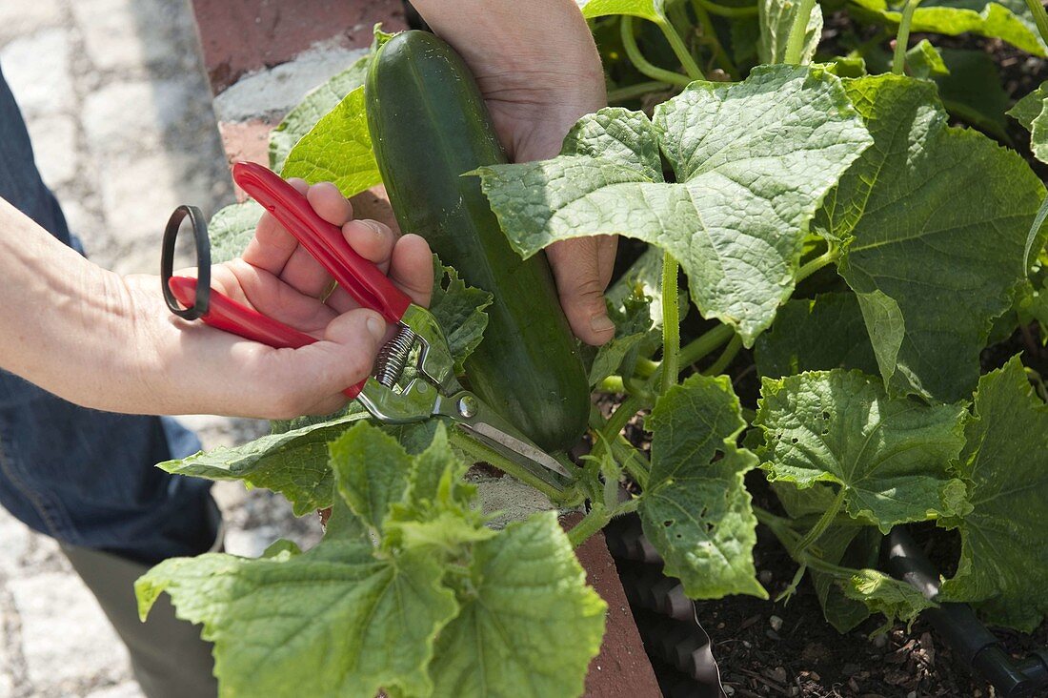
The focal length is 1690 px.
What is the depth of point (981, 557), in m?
0.75
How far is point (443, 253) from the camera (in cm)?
77.6
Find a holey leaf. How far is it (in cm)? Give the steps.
Location: (713, 191)
Edge pixels: (495, 214), (870, 141)
Apparent span = √((870 − 495)² + (214 − 141)²) = 382 px
Real span ≈ 15.2 cm
Depth = focal length × real span / apparent span = 1690 × 15.2 / 382 = 67.2 cm
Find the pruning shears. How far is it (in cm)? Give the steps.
Location: (369, 295)
Edge pixels: (180, 207), (567, 475)
Apparent span = √((567 − 180)² + (475 − 207)²) = 471 px
Real span ≈ 20.4 cm
Depth = focal length × real span / apparent span = 1690 × 20.4 / 471 = 73.2 cm
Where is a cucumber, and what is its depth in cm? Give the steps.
Location: (472, 236)
Edge pixels: (393, 38), (566, 447)
Apparent span = √((566 − 393)² + (447 − 38)²) = 444 px
Real span ≈ 20.3 cm
Depth = focal length × real span / apparent span = 1690 × 20.3 / 444 = 77.3 cm
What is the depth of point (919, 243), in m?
0.78
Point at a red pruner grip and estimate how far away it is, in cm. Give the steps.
Location: (245, 322)
Edge pixels: (168, 282), (367, 381)
Apparent span = √((367 − 168)² + (381 − 282)²) = 222 px
Real span ≈ 9.4 cm
Depth = focal length × real span / apparent span = 1690 × 9.4 / 222 = 71.6 cm
